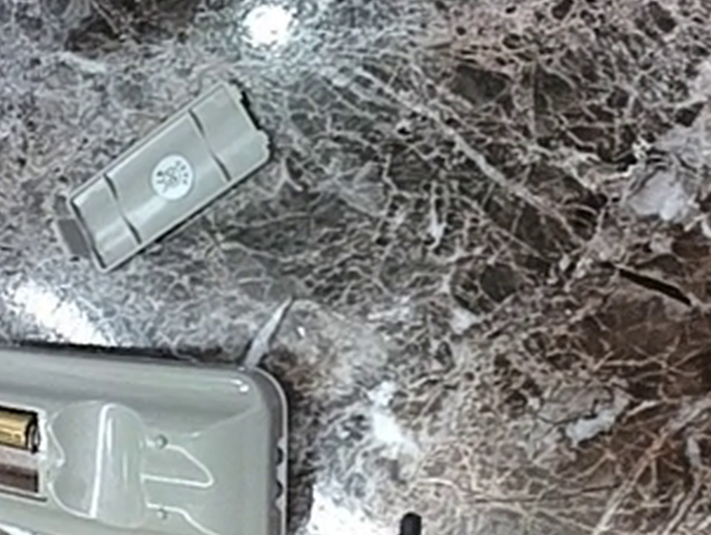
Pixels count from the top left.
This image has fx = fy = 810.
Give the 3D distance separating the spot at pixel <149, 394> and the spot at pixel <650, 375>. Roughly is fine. The direct distance between the spot at pixel <149, 394> and the spot at pixel <650, 375> works out to 0.11 meters.
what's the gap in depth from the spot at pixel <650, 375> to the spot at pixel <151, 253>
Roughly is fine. The extra depth of the spot at pixel <151, 253> over the spot at pixel <650, 375> is 0.03 meters.
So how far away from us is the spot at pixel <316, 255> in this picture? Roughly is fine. The z-distance from the camera to the spot at pixel <316, 255> is 0.19 meters.
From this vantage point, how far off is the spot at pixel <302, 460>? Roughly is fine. Measured from the camera, the spot at pixel <302, 460> is 0.19 meters away.
